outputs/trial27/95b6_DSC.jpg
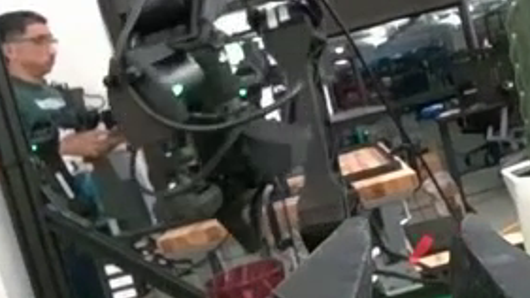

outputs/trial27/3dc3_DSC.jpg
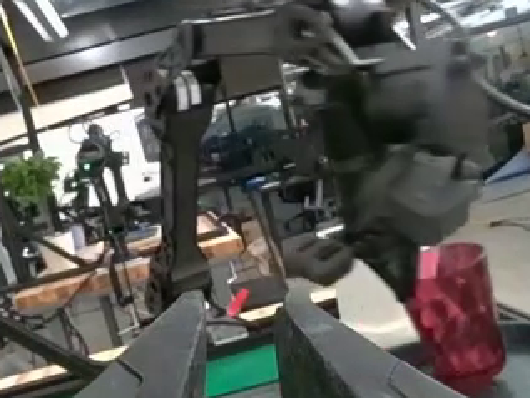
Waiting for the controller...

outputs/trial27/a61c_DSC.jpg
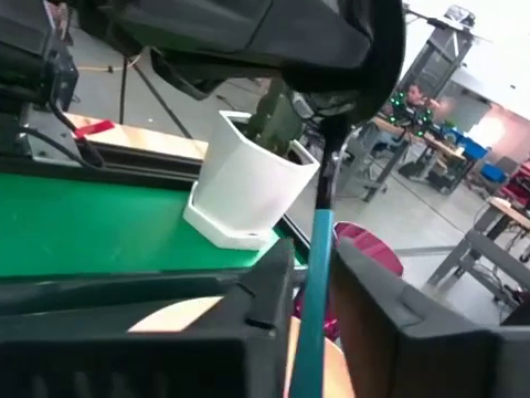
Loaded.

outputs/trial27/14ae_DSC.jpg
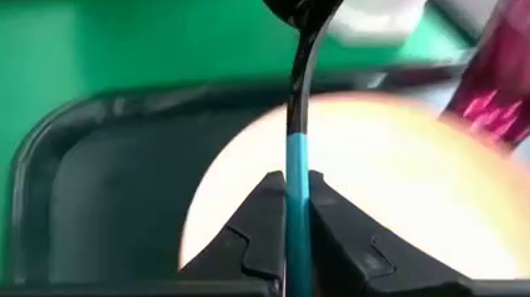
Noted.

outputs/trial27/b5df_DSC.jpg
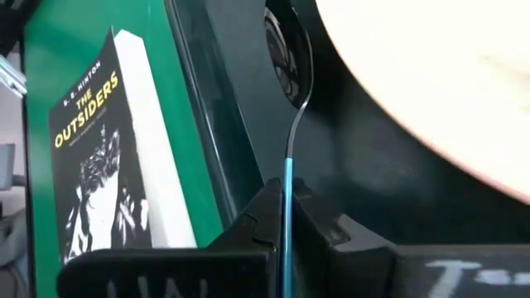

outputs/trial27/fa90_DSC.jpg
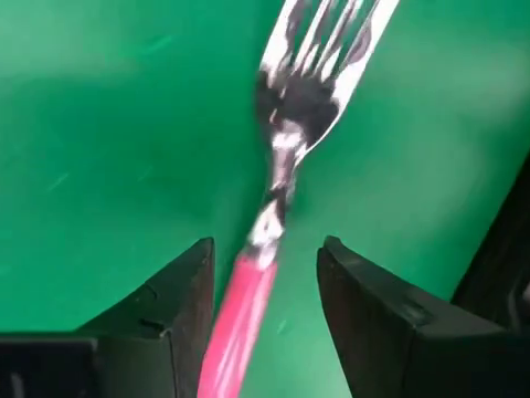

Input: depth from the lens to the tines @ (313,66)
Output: Roughly 0.10 m.
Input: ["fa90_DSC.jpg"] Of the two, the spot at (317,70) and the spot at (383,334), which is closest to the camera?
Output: The spot at (383,334) sits closer.
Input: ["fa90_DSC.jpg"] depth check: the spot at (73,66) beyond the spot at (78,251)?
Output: No.
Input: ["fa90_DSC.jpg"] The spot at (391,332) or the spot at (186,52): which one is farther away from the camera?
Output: My answer is the spot at (186,52).
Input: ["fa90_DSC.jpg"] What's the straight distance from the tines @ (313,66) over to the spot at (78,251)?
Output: Around 0.10 m.
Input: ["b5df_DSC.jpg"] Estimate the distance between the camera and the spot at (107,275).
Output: Depth: 0.04 m.
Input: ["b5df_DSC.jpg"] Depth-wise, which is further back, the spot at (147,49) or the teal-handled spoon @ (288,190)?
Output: Looks like the spot at (147,49).
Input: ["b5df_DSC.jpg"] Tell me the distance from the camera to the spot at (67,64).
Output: Somewhere near 0.33 m.
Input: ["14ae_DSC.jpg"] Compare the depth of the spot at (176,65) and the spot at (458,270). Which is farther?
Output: The spot at (176,65) sits farther back.
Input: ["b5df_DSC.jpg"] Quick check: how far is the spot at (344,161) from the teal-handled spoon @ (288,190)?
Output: Around 0.05 m, point to point.
